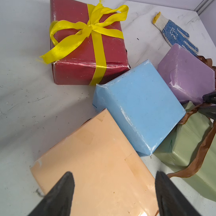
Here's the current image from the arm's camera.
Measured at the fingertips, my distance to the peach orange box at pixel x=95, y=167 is 10 centimetres.
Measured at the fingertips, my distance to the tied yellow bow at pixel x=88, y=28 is 22 centimetres.
